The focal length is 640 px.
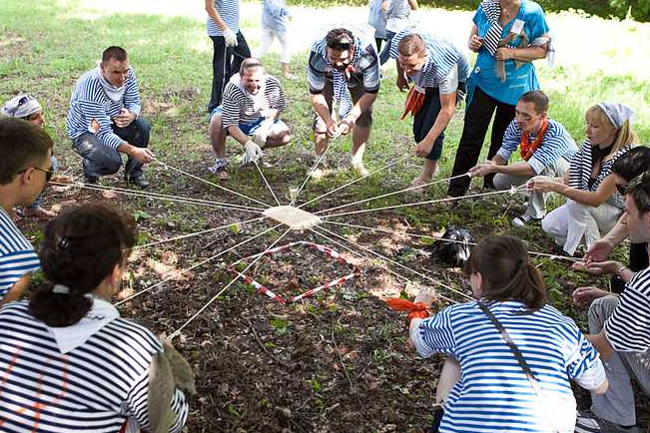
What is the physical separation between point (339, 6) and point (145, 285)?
1378cm

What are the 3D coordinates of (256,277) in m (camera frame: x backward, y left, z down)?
(-4.12, 0.45, 0.40)

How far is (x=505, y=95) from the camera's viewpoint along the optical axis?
4.86 m

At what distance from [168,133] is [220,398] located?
4016 millimetres

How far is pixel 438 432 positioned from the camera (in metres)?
2.38

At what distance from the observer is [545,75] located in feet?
29.1

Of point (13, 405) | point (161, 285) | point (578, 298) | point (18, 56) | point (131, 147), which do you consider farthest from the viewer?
point (18, 56)

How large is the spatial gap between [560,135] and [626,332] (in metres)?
2.43

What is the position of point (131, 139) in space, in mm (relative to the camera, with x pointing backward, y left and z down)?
(-5285, 1623, -648)

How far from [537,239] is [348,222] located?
140cm

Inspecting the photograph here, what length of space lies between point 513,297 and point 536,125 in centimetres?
272

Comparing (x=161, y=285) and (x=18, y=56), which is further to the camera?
(x=18, y=56)

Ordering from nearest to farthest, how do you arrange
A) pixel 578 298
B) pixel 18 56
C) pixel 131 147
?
pixel 578 298 < pixel 131 147 < pixel 18 56

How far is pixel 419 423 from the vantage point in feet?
9.95

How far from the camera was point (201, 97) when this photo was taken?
25.0 feet

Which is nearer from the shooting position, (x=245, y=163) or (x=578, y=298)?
(x=578, y=298)

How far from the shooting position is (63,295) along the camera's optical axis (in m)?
1.75

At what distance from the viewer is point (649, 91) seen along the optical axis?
829 centimetres

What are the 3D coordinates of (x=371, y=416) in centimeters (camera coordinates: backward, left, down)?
(-305, -22, 95)

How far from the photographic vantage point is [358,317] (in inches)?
149

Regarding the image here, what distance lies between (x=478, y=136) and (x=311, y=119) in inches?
99.6

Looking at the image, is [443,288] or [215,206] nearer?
[443,288]

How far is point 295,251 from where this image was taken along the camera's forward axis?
4.47 meters
